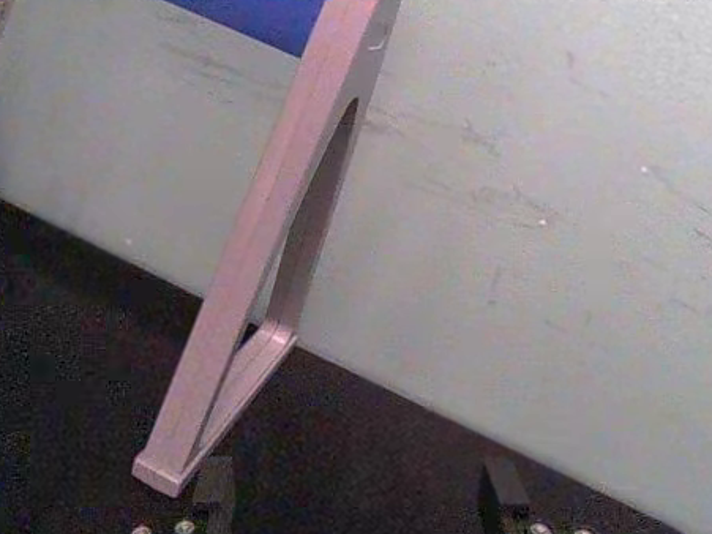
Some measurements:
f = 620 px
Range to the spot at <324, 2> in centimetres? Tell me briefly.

Depth: 25.2 cm.

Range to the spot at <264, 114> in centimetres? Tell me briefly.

Depth: 40.9 cm.

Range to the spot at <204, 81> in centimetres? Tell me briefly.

Depth: 41.2 cm.

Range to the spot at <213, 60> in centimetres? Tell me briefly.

Depth: 40.6 cm.

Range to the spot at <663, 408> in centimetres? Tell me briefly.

Depth: 40.7 cm.

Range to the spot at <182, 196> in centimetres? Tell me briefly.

Depth: 44.3 cm.

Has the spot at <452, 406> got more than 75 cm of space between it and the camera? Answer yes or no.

No

